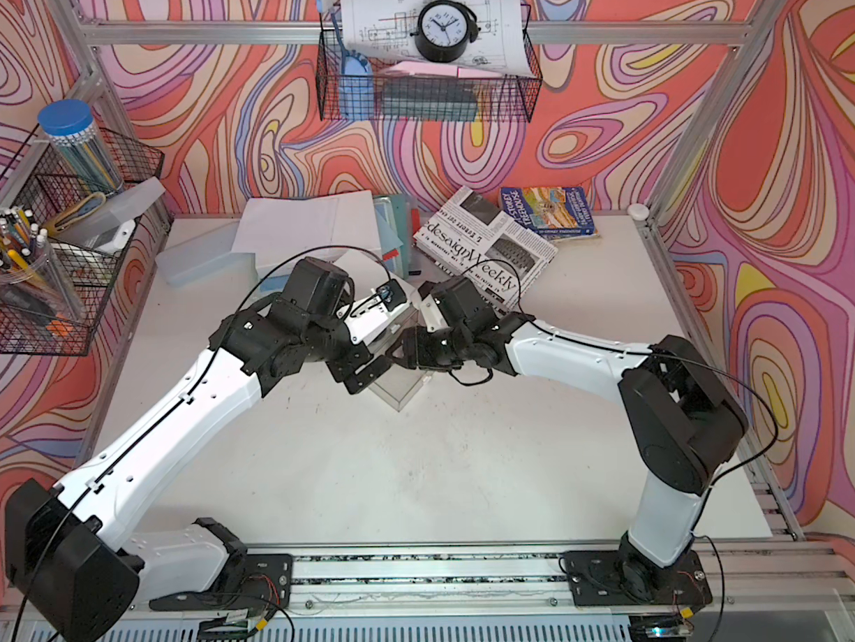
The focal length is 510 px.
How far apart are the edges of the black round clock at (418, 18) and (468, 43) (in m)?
0.09
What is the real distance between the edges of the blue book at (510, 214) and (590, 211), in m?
0.18
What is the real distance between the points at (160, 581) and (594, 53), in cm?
106.2
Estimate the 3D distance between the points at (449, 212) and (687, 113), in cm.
53.3
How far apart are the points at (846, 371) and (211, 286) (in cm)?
111.4
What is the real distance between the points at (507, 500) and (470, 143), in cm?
71.3
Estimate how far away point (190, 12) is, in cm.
90.6
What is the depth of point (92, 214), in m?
0.75
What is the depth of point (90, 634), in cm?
41.5
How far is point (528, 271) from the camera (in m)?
1.05
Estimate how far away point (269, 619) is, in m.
0.72
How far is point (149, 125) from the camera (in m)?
1.07
